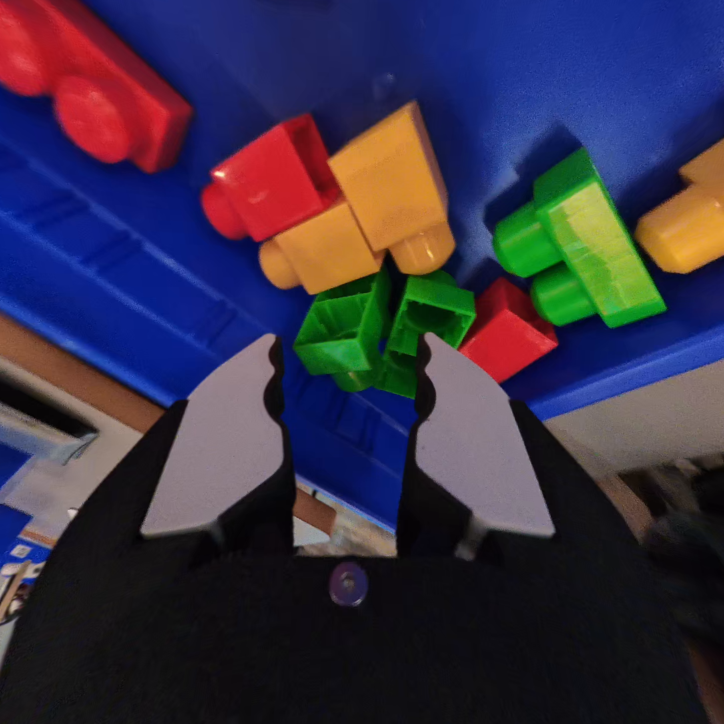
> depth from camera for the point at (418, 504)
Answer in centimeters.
7.3 cm.
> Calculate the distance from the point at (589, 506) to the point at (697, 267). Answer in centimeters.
12.5 cm.
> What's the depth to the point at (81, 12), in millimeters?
121 mm.
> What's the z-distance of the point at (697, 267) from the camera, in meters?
0.129 m.
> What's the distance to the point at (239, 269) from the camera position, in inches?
6.4 in.
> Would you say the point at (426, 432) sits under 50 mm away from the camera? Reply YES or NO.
NO.
